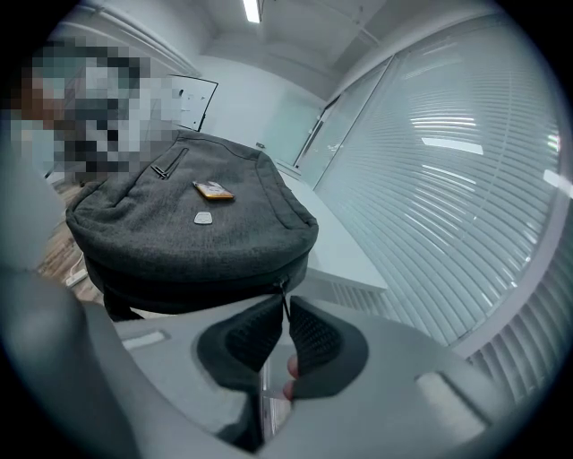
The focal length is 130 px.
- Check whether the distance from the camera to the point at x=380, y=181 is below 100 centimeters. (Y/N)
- Y
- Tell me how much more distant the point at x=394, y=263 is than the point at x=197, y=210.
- 17.5 centimeters
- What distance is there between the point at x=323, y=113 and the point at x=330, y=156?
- 224.7 centimeters
